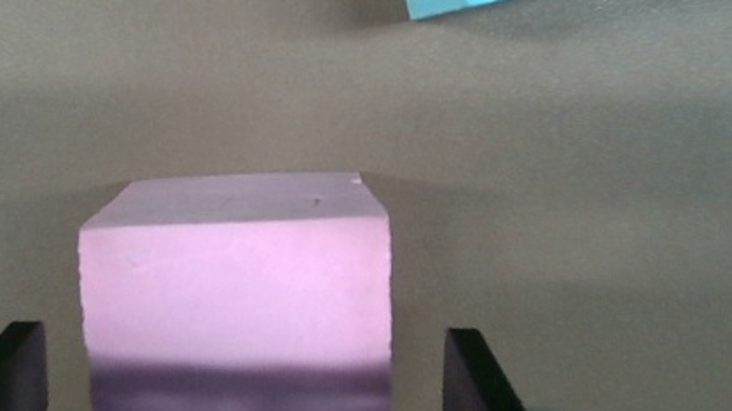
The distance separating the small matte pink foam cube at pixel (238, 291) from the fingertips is 0.04 meters.
